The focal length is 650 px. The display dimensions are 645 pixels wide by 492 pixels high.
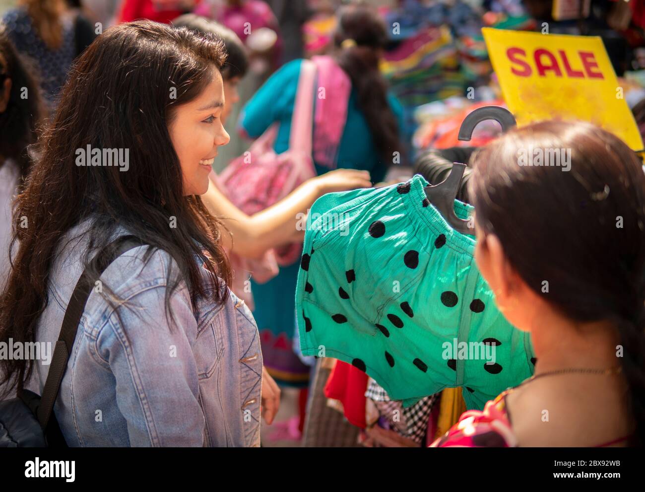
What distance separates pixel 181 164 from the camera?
1.29 meters

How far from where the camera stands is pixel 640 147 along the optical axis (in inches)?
68.5

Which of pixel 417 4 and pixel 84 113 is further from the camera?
pixel 417 4

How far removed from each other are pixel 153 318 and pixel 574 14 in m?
1.95

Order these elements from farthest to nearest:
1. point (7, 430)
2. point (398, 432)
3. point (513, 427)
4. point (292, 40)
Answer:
point (292, 40) > point (398, 432) > point (7, 430) > point (513, 427)

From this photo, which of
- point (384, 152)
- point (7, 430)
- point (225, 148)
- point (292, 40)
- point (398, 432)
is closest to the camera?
point (7, 430)

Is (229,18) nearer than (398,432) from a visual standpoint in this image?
No

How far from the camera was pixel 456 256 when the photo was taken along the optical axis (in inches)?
50.5

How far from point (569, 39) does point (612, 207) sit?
1099 millimetres

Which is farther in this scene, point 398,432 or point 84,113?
point 398,432

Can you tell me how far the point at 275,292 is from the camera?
2.85m

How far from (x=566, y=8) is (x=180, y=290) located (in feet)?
6.09

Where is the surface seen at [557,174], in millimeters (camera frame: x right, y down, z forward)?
(331, -101, 917)

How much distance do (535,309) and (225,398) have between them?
2.17 ft

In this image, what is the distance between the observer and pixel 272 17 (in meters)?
4.70

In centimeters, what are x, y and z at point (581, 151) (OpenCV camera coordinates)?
(37, -14, 94)

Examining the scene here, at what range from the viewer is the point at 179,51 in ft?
4.15

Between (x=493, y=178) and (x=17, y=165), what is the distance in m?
1.60

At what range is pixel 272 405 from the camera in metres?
1.65

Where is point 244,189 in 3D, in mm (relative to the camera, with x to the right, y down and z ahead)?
(-293, -210, 2441)

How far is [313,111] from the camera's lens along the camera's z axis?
8.97 ft

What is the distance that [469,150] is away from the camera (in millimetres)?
1748

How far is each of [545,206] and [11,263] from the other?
107 cm
